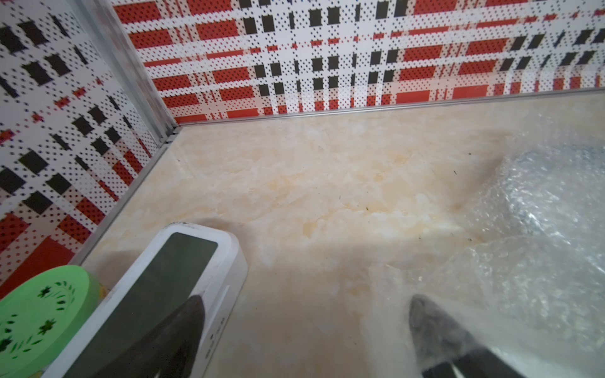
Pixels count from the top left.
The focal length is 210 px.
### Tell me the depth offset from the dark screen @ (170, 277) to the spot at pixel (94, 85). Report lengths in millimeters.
160mm

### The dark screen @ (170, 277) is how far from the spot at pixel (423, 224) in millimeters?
240mm

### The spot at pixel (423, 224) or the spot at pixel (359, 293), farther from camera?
the spot at pixel (423, 224)

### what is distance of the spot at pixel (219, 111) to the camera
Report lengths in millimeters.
469mm

